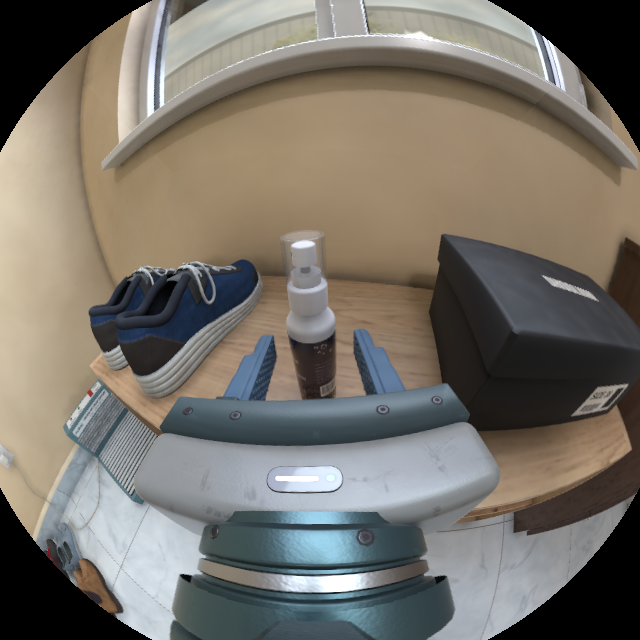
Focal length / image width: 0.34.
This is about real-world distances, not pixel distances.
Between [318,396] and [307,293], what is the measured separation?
0.308ft

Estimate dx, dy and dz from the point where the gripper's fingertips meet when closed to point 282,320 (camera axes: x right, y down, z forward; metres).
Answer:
(-0.049, -0.017, 0.141)

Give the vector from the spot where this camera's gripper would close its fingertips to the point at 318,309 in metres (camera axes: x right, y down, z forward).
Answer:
(0.003, -0.024, -0.035)

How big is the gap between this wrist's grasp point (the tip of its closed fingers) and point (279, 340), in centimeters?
11.8

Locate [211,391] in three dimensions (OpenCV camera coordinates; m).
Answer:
(-0.118, 0.078, 0.208)

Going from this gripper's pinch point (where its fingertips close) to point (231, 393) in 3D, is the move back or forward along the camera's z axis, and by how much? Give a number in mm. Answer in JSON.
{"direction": "back", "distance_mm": 67}

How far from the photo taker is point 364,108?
21.3 cm

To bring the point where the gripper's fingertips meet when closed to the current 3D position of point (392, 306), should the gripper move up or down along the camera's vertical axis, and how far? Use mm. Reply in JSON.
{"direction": "up", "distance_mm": 38}

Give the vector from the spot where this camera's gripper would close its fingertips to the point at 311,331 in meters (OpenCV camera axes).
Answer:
(-0.001, -0.011, -0.031)

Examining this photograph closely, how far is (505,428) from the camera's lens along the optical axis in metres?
0.14

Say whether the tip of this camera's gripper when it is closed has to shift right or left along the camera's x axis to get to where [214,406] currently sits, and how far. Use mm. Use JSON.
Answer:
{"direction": "left", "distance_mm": 35}

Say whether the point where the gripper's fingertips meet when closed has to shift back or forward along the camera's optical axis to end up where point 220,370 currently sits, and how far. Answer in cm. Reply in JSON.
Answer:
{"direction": "forward", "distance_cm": 6.9}

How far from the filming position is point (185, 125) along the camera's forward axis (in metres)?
0.26

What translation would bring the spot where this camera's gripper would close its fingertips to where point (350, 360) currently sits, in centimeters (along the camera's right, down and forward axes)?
(3.8, 2.7, 7.4)

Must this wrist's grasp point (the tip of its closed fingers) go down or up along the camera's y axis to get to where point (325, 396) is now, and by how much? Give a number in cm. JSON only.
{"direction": "down", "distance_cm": 4.6}

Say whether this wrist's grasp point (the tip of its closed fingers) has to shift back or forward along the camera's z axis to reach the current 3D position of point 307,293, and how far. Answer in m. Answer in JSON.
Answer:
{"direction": "back", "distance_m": 0.043}

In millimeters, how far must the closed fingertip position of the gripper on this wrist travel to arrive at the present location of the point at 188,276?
175

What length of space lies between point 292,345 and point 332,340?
27mm

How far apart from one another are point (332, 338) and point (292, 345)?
2.7 cm

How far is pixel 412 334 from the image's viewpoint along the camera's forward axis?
0.26 m
